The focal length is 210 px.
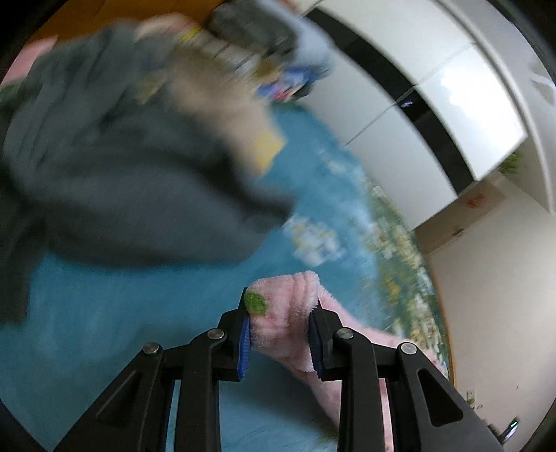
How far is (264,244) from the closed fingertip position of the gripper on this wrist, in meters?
0.20

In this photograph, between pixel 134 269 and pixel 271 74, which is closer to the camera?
pixel 134 269

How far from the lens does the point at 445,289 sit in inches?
80.03

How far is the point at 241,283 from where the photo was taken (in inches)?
10.37

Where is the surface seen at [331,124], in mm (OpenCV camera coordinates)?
(452, -940, 1529)

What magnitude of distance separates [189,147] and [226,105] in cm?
10.1

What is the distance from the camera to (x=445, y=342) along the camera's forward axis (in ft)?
2.51

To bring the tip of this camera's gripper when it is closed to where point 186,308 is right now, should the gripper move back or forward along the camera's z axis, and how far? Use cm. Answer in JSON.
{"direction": "forward", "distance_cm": 6.9}

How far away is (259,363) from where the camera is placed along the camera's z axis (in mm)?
211

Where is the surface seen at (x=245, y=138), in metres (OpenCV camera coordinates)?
(-0.042, -0.136, 0.265)

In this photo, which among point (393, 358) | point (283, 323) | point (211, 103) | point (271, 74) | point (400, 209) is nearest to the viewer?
point (393, 358)

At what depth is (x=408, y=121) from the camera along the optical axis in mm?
1296

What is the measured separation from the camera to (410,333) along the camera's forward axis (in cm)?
51.1

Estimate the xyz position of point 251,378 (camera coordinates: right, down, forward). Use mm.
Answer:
(-27, 149, 194)

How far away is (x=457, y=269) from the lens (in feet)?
6.66

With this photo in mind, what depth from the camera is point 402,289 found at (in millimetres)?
632

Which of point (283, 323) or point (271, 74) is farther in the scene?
point (271, 74)

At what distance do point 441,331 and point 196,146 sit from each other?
1.24 metres

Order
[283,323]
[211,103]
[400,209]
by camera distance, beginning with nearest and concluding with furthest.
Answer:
[283,323]
[211,103]
[400,209]

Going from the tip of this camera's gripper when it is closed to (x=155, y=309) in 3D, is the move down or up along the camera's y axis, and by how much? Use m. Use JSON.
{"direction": "down", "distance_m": 0.033}

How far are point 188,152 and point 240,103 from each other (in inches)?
4.94

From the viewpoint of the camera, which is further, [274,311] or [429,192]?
[429,192]

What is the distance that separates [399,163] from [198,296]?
1.86 m

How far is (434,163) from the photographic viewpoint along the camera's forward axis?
138.8cm

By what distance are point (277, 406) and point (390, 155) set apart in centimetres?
185.7

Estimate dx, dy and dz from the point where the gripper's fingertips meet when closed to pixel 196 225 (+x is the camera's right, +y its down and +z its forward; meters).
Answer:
(-0.079, -0.049, 0.072)

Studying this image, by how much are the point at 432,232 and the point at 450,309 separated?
1467mm
